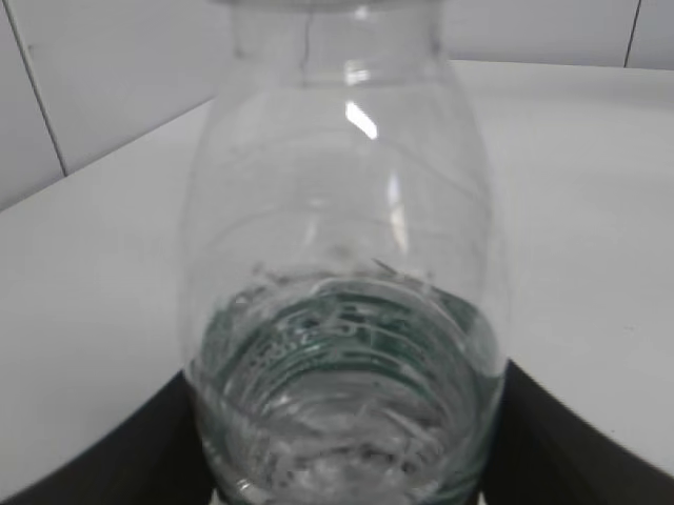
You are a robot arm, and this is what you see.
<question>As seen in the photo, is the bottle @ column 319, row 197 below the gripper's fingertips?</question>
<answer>no</answer>
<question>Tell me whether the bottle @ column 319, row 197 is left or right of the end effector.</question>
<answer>left</answer>
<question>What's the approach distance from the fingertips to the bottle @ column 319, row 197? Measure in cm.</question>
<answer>22.3 cm</answer>
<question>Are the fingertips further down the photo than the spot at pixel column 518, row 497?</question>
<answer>no</answer>
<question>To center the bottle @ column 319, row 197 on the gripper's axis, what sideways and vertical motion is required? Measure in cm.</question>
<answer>left 1.6 cm / down 2.2 cm</answer>
